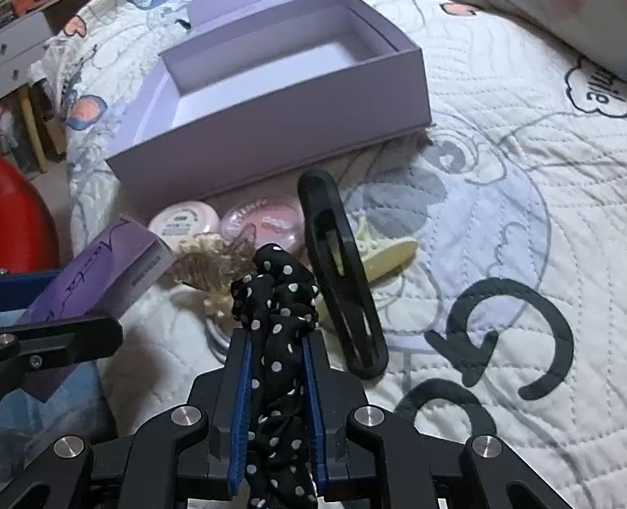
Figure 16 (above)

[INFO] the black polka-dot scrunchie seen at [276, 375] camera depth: 107 millimetres
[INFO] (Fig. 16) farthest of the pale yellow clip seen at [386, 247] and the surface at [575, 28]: the surface at [575, 28]
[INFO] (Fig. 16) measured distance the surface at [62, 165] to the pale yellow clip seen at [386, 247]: 1695 millimetres
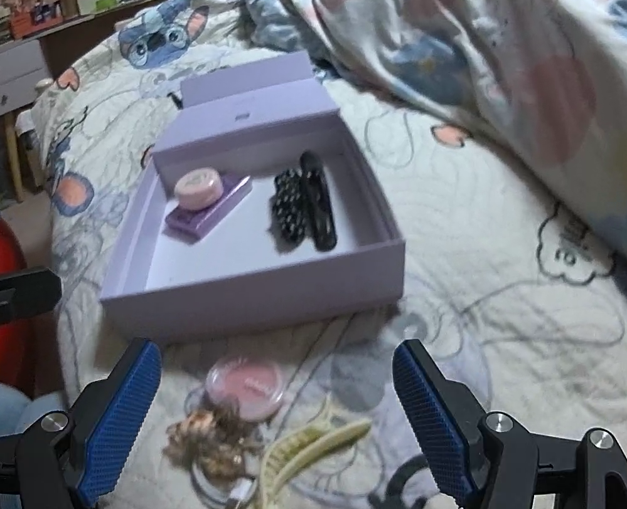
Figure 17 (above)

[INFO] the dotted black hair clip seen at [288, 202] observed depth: 344 millimetres
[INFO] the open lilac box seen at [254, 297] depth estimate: 260 millimetres
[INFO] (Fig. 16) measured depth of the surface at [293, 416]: 105 millimetres
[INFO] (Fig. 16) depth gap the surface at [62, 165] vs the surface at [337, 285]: 1231 millimetres
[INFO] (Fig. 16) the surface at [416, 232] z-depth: 210 millimetres
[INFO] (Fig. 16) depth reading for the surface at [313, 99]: 221 millimetres
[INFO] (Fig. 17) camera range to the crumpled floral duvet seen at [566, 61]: 295 millimetres
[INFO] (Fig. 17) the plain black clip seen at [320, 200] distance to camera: 340 millimetres
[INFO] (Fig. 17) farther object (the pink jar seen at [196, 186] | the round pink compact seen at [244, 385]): the pink jar
